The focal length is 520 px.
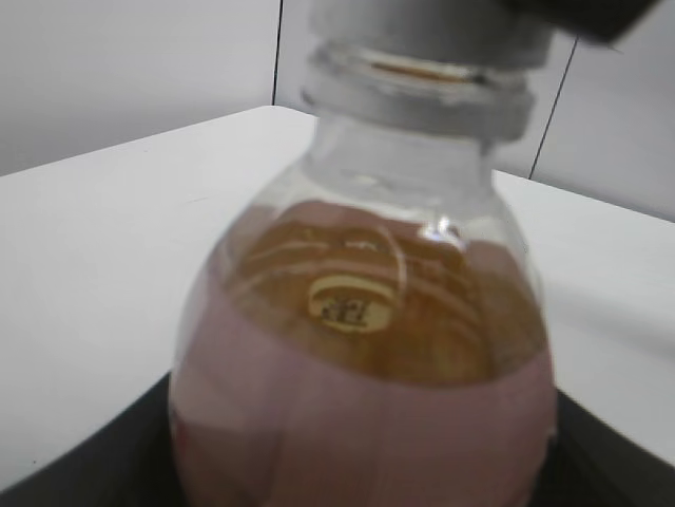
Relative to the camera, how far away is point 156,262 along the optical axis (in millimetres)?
376

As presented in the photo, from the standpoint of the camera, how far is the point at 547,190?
2.020 ft

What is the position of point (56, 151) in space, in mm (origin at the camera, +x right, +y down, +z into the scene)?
(-305, -92, 567)

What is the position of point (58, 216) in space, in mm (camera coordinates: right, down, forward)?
(-219, -16, 411)

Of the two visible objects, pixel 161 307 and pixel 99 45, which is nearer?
pixel 161 307

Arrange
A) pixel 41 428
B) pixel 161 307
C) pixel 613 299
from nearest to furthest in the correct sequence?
pixel 41 428 → pixel 161 307 → pixel 613 299

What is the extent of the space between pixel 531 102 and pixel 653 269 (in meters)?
0.242

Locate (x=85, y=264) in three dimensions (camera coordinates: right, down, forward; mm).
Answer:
(-174, 20, 361)

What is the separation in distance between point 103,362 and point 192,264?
109 millimetres

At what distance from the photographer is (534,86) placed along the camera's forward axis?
0.614 m

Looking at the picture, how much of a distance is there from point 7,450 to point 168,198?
0.267 m

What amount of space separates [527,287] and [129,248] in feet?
1.013

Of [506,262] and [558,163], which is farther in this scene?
[558,163]

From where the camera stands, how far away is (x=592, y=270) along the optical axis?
461mm

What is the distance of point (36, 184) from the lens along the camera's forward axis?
0.453m

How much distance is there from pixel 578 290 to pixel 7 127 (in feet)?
1.809

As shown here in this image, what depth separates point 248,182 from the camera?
0.523 meters

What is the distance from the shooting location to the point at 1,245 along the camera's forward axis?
0.366m

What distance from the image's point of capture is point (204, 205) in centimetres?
46.3

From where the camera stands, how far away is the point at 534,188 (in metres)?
0.617

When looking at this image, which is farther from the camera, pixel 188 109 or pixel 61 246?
pixel 188 109

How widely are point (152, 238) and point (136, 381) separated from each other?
0.500 ft

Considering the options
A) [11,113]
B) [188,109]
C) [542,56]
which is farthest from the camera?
[188,109]
